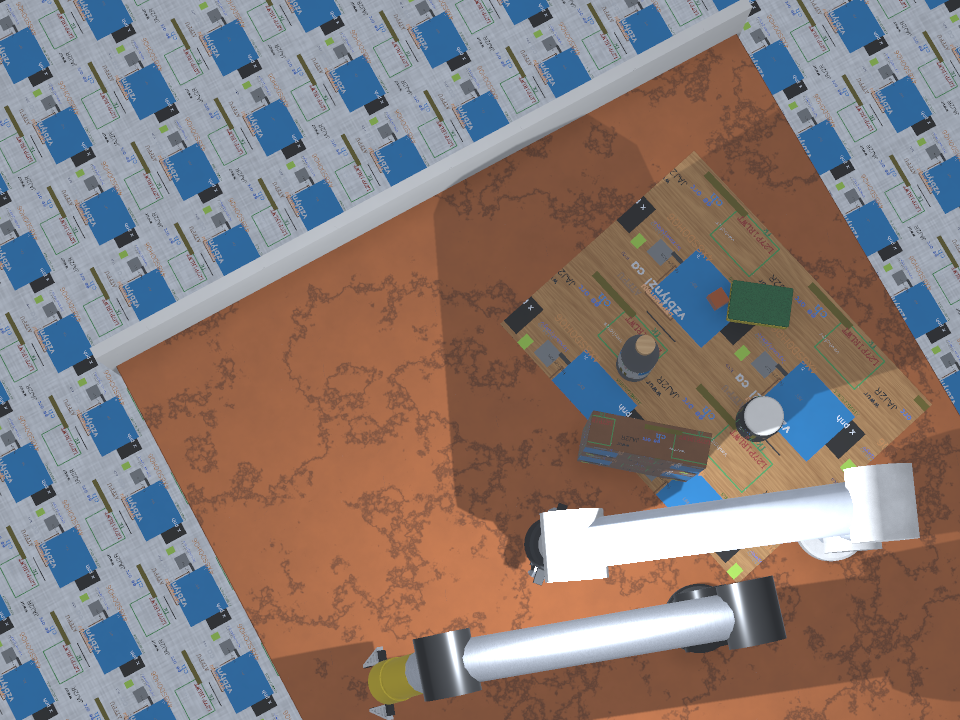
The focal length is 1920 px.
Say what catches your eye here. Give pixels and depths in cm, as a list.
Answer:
- bottle (637, 358): 303.9 cm
- jar (759, 419): 309.6 cm

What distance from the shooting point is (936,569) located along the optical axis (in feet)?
10.397

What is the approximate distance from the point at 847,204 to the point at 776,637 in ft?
5.035

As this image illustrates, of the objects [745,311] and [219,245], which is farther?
[219,245]

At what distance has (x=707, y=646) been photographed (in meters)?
2.994

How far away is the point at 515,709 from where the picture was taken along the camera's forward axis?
3138mm

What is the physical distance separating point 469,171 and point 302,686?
0.897 metres

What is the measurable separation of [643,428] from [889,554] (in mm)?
552

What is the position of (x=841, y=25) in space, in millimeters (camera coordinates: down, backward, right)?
(-718, -4119, 776)

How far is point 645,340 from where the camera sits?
9.797ft

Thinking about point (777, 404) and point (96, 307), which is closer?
point (777, 404)

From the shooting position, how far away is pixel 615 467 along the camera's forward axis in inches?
124.77

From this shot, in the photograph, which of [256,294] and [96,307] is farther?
[96,307]

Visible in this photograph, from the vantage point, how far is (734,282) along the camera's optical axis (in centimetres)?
320.3

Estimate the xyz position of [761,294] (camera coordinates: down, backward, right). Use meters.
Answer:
(-0.109, -3.201, 0.469)

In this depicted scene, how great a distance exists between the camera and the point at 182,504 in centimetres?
398.0

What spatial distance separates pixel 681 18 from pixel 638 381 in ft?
3.949

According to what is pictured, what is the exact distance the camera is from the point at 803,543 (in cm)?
314.1
